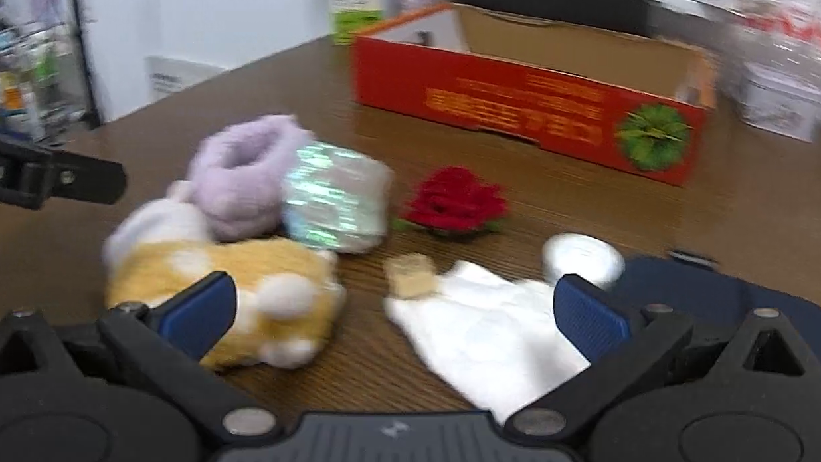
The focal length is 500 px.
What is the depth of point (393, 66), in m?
0.45
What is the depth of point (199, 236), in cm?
23.8
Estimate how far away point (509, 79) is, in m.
0.40
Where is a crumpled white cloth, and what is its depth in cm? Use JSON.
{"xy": [492, 330], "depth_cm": 22.0}
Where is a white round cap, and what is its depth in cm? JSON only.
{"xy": [582, 256], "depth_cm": 25.9}
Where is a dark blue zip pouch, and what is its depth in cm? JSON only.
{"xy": [728, 303], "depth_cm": 19.8}
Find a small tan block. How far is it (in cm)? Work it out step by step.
Position in the image: (412, 273)
Endpoints: (387, 282), (436, 272)
Size in pixels = sqrt((436 - 387)^2 + (282 - 272)^2) = 50 px
True size ≈ 2.6 cm
Depth = focal length * true size / size in pixels = 500 * 2.6 / 50 = 26.0 cm
